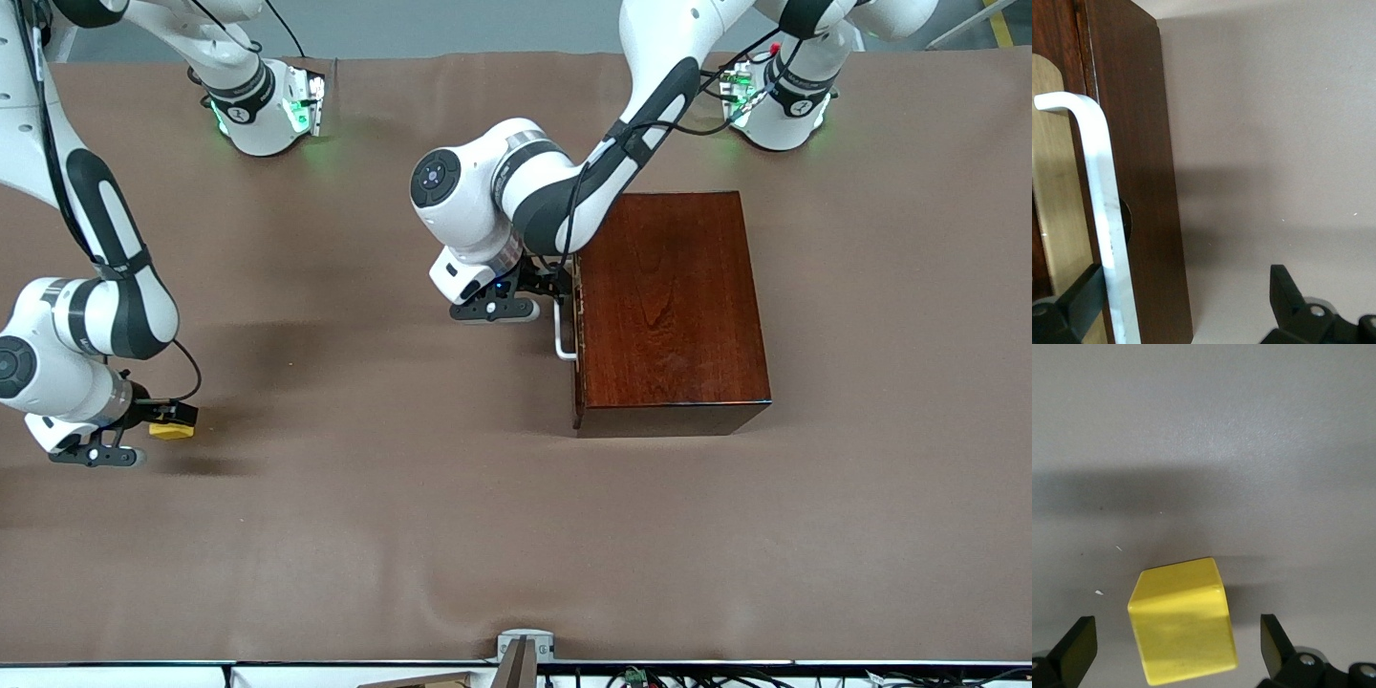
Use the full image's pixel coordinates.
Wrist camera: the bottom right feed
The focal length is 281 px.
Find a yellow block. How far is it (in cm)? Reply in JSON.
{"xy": [1181, 629], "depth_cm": 14.6}
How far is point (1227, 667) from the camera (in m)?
0.152
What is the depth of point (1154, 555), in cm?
18.1
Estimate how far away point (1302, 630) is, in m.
0.196
